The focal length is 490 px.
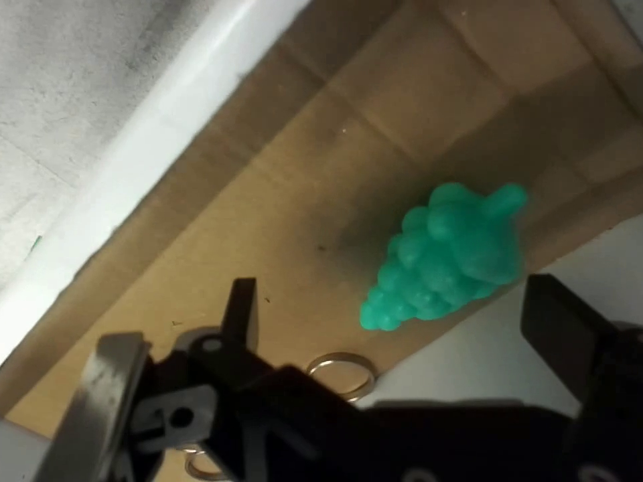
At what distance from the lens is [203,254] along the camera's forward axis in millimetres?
208

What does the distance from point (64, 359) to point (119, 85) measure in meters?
0.555

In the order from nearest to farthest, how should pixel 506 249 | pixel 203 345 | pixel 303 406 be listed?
pixel 303 406, pixel 203 345, pixel 506 249

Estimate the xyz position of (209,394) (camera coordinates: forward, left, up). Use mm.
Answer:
(108, 25, -34)

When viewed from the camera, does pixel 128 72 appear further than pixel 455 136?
Yes

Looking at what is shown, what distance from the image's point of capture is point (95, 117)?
0.721 metres

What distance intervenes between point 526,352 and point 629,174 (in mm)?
72

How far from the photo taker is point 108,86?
696mm

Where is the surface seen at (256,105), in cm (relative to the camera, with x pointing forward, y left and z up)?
(16.8, 2.3, 4.7)

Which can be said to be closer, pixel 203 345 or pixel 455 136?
pixel 203 345

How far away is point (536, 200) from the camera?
186 mm

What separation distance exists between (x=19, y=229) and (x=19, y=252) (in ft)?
0.165

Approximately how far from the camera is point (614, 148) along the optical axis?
6.78 inches

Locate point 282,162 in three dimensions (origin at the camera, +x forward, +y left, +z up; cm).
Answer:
(18.2, 1.4, 2.9)

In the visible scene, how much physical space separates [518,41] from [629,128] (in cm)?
5.0

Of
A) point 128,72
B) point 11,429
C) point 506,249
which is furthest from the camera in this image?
point 128,72

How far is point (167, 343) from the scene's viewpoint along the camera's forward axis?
237 mm

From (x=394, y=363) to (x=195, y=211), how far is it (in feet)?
0.378

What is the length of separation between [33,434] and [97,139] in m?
0.565

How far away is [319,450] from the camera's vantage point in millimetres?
78

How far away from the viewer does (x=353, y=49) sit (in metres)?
0.159

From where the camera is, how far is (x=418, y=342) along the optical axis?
224 millimetres
